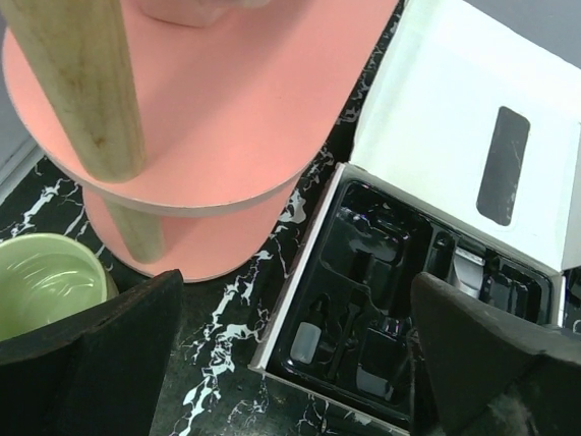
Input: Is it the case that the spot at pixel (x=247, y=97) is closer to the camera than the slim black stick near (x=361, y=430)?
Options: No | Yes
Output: Yes
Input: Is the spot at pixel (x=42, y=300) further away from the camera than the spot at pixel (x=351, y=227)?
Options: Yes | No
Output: No
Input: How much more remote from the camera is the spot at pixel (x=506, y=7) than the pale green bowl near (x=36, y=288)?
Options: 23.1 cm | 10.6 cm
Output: 23.1 cm
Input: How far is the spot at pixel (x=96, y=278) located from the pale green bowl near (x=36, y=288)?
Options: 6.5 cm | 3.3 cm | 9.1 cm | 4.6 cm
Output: 4.6 cm
